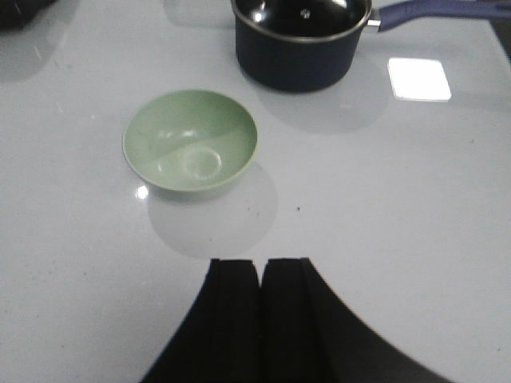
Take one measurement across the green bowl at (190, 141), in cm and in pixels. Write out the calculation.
Real span: about 13.4 cm
Edges: (123, 140), (256, 140)
Apparent span = 256 - 123 = 133 px
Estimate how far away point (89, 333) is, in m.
0.344
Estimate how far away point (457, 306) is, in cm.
36.9
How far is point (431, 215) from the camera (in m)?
0.420
